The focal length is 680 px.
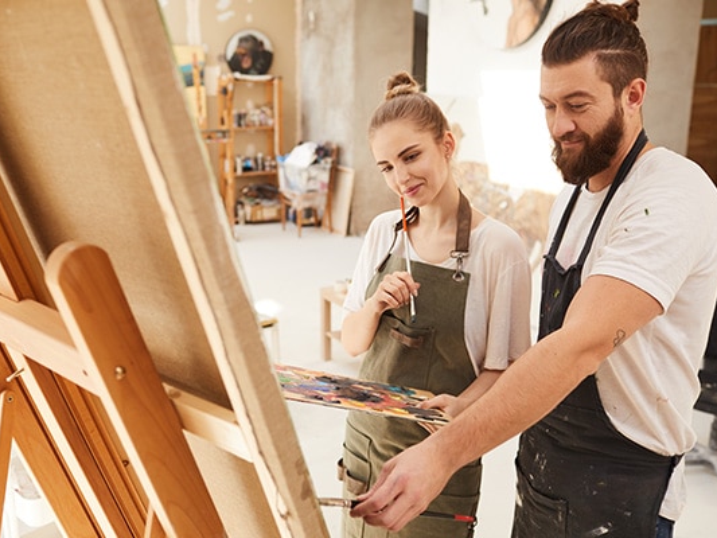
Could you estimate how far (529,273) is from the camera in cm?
153

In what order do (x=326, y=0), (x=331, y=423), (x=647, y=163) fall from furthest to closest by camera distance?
(x=326, y=0), (x=331, y=423), (x=647, y=163)

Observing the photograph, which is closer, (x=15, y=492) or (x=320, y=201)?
(x=15, y=492)

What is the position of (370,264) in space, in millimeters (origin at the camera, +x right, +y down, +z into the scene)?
(31, -12, 1760)

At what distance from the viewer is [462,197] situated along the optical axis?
5.31 feet

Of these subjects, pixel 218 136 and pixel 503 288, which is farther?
pixel 218 136

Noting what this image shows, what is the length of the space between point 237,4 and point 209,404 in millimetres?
8573

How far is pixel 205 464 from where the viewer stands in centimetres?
96

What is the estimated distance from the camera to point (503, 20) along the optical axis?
4834mm

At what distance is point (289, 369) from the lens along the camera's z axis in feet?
4.41

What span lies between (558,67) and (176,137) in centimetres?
99

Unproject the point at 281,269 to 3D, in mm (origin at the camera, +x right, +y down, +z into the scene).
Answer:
(-757, 7, 6706)

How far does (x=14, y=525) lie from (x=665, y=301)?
1.95 metres

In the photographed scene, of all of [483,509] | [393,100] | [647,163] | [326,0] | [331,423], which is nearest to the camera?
[647,163]

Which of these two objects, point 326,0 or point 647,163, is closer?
point 647,163

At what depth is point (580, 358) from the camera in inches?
43.7

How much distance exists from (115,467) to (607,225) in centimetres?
101

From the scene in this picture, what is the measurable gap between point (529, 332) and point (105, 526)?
0.94 metres

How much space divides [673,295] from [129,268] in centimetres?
86

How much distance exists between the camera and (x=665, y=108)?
13.5 feet

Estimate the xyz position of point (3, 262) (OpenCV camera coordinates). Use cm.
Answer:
(-49, -1, 94)

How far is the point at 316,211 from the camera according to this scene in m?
8.72

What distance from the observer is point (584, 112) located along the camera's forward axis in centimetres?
134
